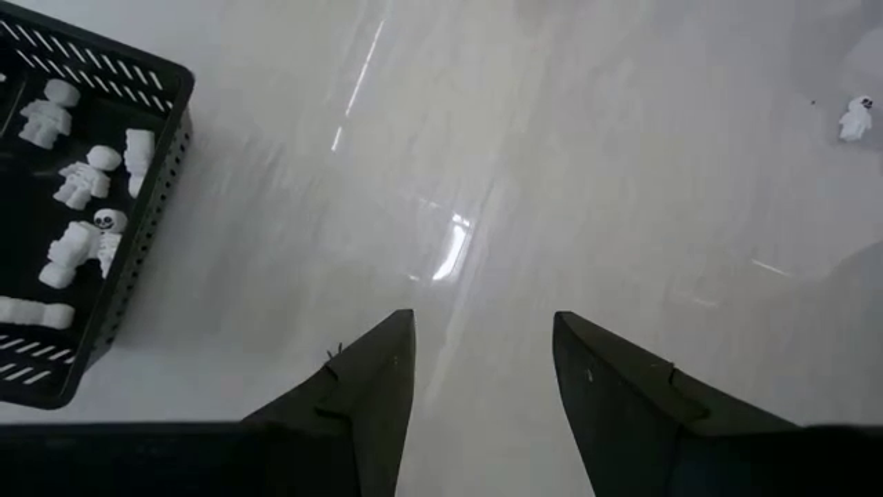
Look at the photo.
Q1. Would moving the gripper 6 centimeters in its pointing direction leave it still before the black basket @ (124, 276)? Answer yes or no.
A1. Yes.

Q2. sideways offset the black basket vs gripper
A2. Left: 16.2 centimeters.

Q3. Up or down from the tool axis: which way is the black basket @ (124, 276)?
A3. Down.

